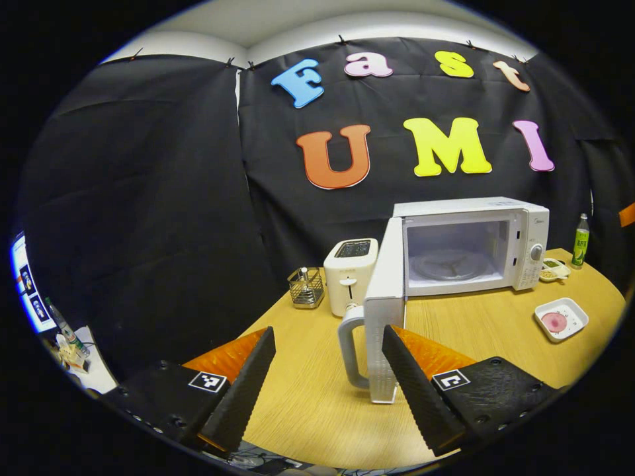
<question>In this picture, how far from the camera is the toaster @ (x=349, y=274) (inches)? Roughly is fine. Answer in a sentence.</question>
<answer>The toaster @ (x=349, y=274) sits 17 inches from the camera.</answer>
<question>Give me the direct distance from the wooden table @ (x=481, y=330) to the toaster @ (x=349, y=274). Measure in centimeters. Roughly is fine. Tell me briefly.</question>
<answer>Straight-line distance, the wooden table @ (x=481, y=330) to the toaster @ (x=349, y=274): 31 centimeters.</answer>
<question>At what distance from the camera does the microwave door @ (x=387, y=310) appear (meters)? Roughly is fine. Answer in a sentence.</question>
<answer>From the lens, the microwave door @ (x=387, y=310) is about 0.13 meters away.</answer>
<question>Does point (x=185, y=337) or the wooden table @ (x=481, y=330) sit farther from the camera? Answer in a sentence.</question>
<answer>Of point (x=185, y=337) and the wooden table @ (x=481, y=330), the camera is farther from point (x=185, y=337).</answer>
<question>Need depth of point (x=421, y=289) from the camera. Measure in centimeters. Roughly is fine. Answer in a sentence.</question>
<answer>In this image, the depth of point (x=421, y=289) is roughly 46 centimeters.</answer>
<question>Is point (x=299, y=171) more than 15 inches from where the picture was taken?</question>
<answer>yes</answer>
